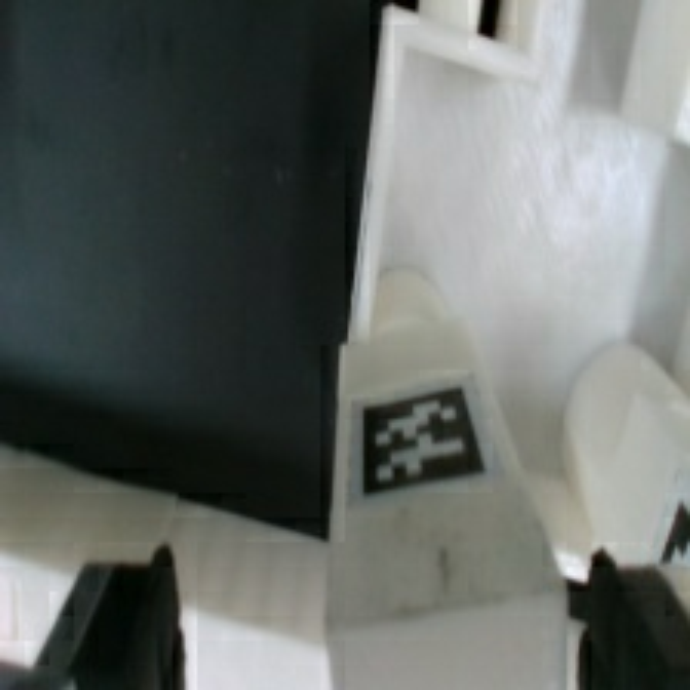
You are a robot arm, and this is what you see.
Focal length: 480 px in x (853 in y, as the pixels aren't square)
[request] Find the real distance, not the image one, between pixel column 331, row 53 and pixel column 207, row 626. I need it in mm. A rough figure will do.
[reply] 95
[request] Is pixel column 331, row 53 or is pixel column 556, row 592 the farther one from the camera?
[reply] pixel column 331, row 53
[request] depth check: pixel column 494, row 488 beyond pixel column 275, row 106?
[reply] no
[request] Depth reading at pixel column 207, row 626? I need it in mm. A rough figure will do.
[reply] 135
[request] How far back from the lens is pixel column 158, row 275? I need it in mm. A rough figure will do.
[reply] 146
